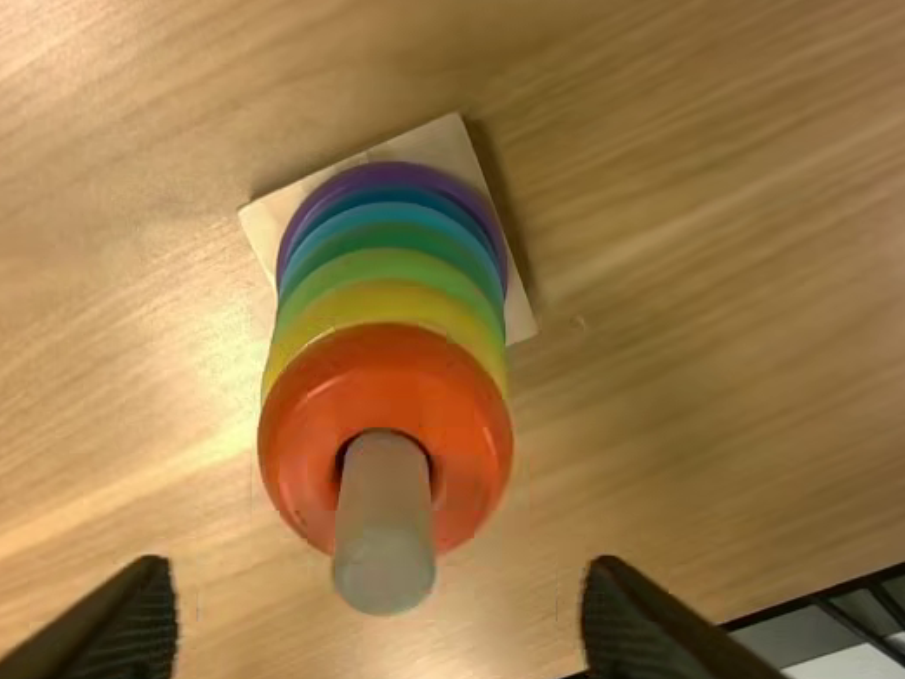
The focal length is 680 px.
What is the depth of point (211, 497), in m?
0.301
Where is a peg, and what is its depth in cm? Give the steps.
Location: (384, 537)
Edge pixels: (336, 522), (433, 522)
Span in pixels = 433 - 336 = 97 px
Physical span ≈ 1.3 cm
Depth = focal length * physical span / span in pixels = 680 * 1.3 / 97 = 9.1 cm
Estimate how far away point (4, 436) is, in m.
0.294
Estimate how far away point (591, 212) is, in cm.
25.2
